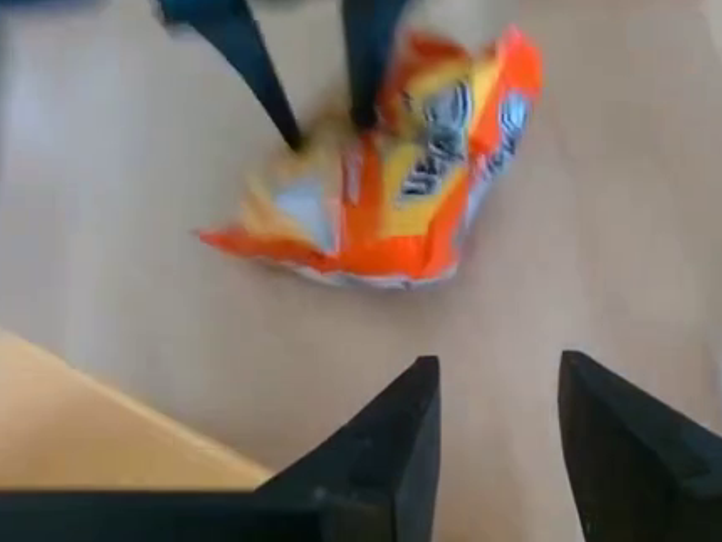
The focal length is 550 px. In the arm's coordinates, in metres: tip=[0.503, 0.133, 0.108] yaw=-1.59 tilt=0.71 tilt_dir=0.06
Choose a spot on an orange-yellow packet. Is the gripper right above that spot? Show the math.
Orange-yellow packet: pixel (361, 205)
Going straight down, the gripper lands at: (489, 440)
Offset right in the picture ≈ -0.049 m
Offset up in the picture ≈ 0.088 m
Picture right, in the arm's axes = (cos(yaw), sin(yaw)) = (cos(-1.59), sin(-1.59)) = (-0.019, -1.000)
Picture up, in the arm's axes = (-sin(yaw), cos(yaw)) = (1.000, -0.019)
Move = offset right × picture right + offset up × picture up = -0.049 × (-0.019, -1.000) + 0.088 × (1.000, -0.019) = (0.089, 0.047) m
New position = tip + move = (0.503, 0.133) + (0.089, 0.047) = (0.592, 0.180) m
Length of the move = √(0.089² + 0.047²) = 0.101 m
Lined up (within 0.02 m)? 0.101 ≥ 0.02, so no
